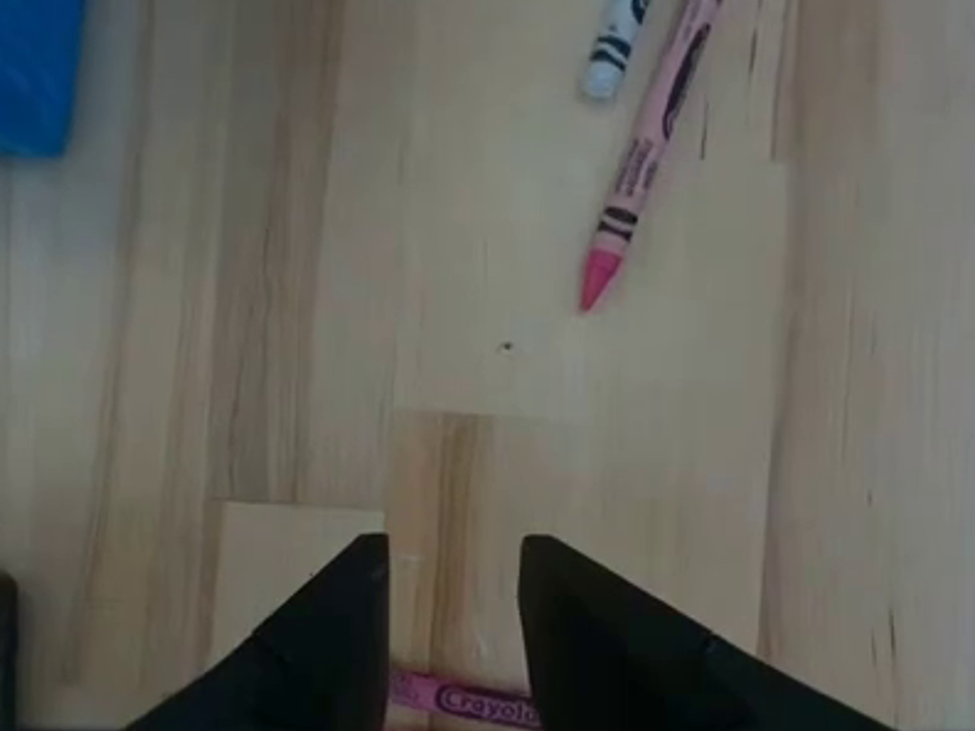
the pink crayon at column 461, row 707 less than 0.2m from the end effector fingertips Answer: Yes
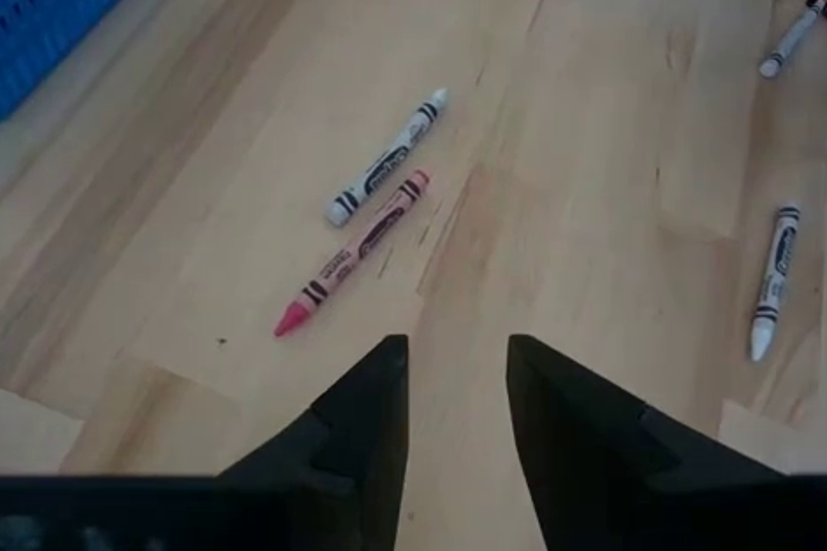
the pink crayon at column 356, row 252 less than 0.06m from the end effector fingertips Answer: No
